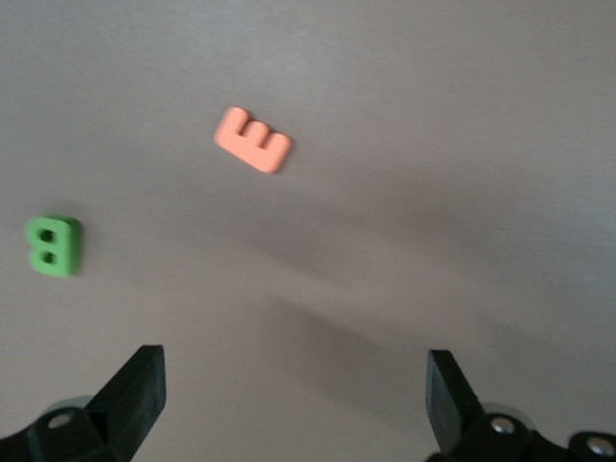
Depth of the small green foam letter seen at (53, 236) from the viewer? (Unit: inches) 9.4 in
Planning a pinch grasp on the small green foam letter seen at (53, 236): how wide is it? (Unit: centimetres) 2.5 cm
